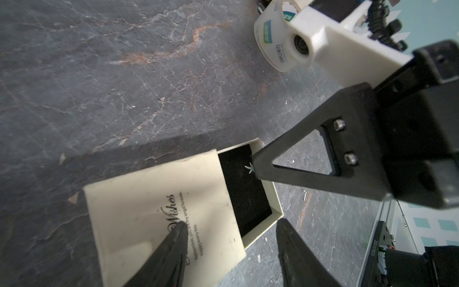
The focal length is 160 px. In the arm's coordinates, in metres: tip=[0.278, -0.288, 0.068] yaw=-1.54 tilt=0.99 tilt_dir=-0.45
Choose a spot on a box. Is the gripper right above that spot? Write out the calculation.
Box: pixel (203, 189)
Spot straight below the gripper: (214, 226)
Error right in the image: about -0.010 m
Error up in the image: about 0.022 m
Image right, in the arm's axes = (cos(yaw), sin(yaw)) = (cos(-1.54), sin(-1.54)) = (0.031, -1.000)
Image up, in the arm's axes = (-sin(yaw), cos(yaw)) = (1.000, 0.031)
Move = error right * image right + error up * image up = -0.010 * (0.031, -1.000) + 0.022 * (1.000, 0.031) = (0.022, 0.011) m
Target = tip + move = (0.278, -0.288) + (0.022, 0.011) = (0.300, -0.277) m
Distance to move = sqrt(0.022^2 + 0.011^2) = 0.025 m
Lined up (within 0.02 m)? 0.025 >= 0.02, so no
